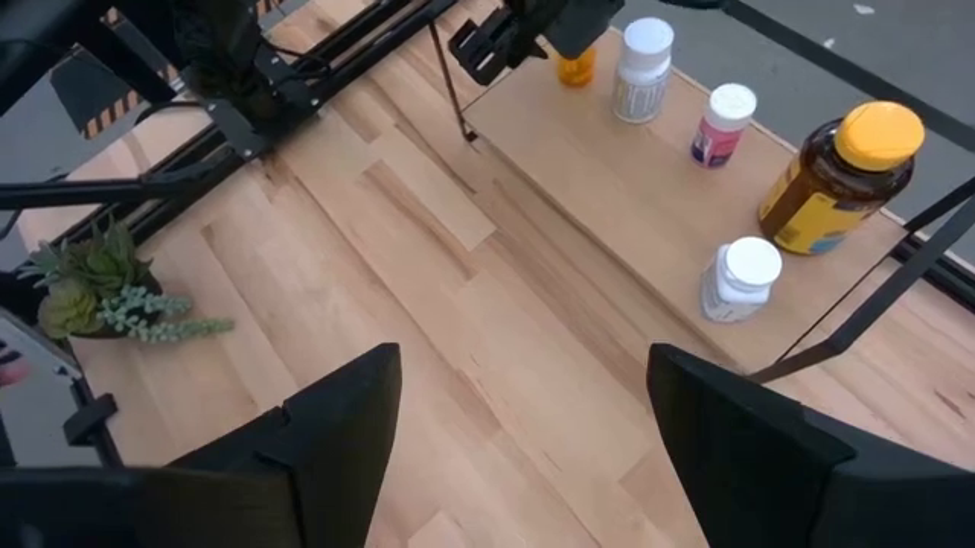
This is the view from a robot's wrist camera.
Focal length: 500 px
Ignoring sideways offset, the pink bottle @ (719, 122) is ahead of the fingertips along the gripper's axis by 0.35 metres.
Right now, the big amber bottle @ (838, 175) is 0.35 metres from the gripper tips.
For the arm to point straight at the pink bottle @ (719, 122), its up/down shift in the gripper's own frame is 0.03 metres up.
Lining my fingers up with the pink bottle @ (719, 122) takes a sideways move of 0.19 metres to the right.
